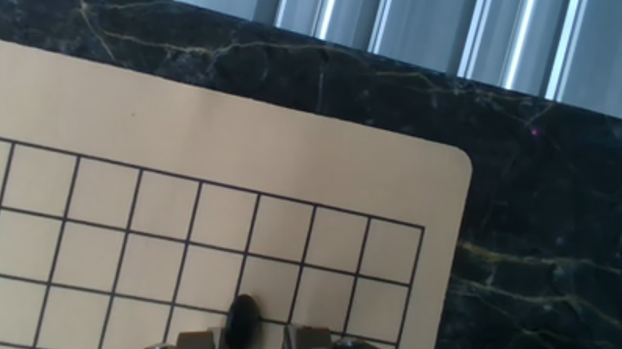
What's the z-distance of the point at [345, 10] from the camera? No need to be exact. -> Approx. 27 cm
From the viewpoint of this shot, is the point at [572, 43] under 16 cm away? Reply YES or NO. -> NO
Can you estimate how far the point at [478, 296] is from the point at [185, 169]? No need to be exact. -> Approx. 13 cm
What's the depth of the point at [478, 296] in this frame? No need to be exact. -> Approx. 29 cm
So how far is the point at [370, 171] from the point at [572, 43]? No need to be exact. -> Approx. 10 cm
What's the camera depth reading for the point at [132, 118]? No need to be exact. -> Approx. 25 cm
